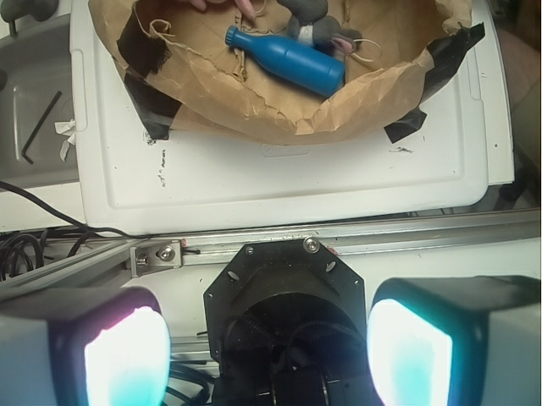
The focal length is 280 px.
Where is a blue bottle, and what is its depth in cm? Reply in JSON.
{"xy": [292, 61], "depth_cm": 24.4}
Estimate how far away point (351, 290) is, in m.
0.266
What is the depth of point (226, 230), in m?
0.279
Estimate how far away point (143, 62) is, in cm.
15.4
